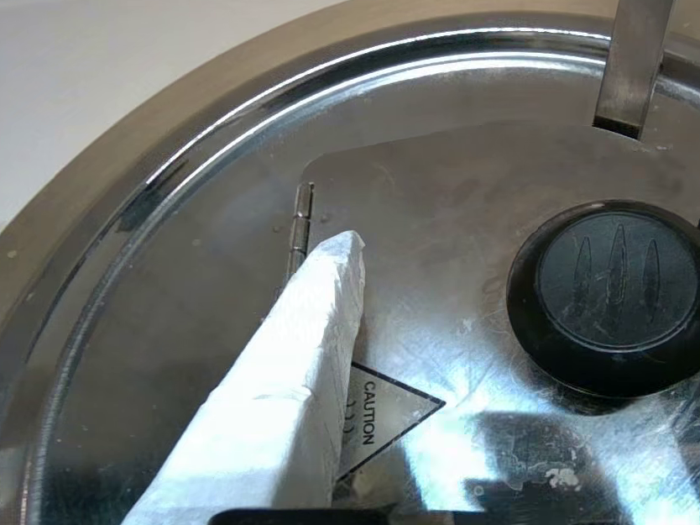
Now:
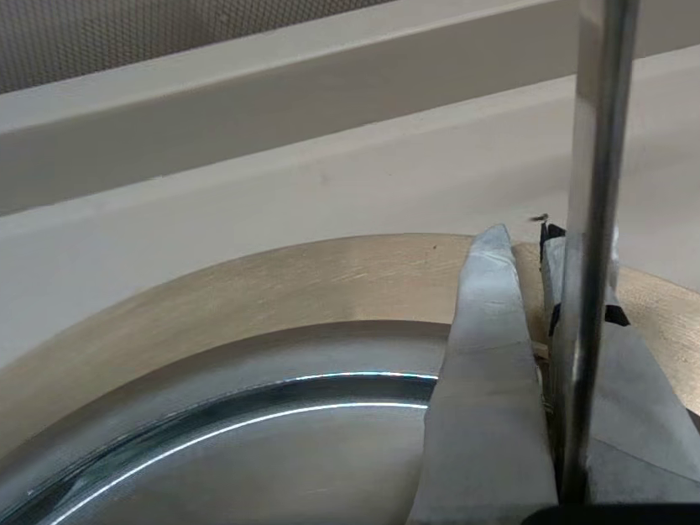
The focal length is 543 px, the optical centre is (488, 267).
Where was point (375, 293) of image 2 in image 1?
out of view
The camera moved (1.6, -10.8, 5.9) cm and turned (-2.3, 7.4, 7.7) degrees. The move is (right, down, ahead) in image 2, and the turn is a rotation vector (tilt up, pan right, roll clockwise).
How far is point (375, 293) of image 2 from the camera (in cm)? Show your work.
Match in image 1: out of view, so can't triangulate
Depth by eye ≈ 12.2 cm
